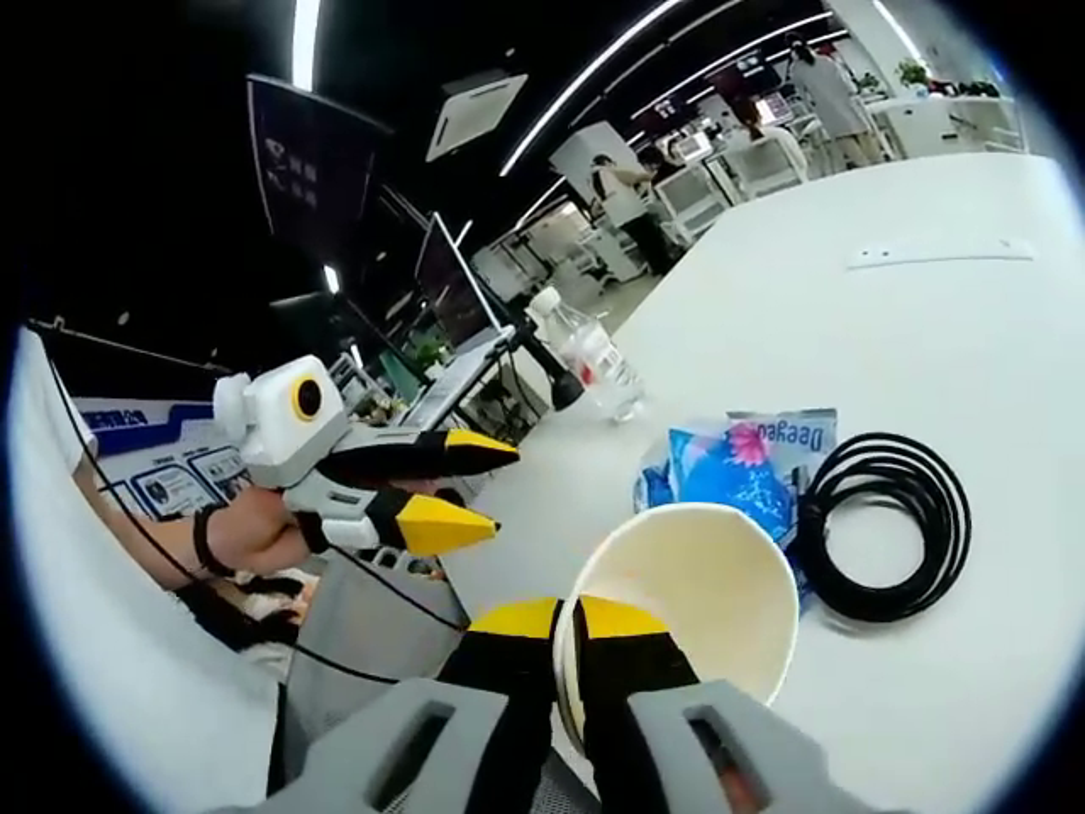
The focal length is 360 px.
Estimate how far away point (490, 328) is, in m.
0.574
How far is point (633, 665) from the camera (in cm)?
6.4
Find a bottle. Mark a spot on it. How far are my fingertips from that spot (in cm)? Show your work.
Where the fingertips would meet: pixel (590, 571), depth ≈ 12.8 cm
Bottle: pixel (582, 343), depth ≈ 37.4 cm
Forward = object depth - fingertip depth = 37.4 - 12.8 = 24.6 cm
Right of the fingertips ≈ 1.2 cm
Down from the fingertips ≈ -14.3 cm
Distance = √(forward² + right² + down²) = √(24.6² + 1.2² + (-14.3)²) = 28.5 cm
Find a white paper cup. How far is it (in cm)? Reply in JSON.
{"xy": [699, 567], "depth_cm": 10.6}
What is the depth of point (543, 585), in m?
0.311
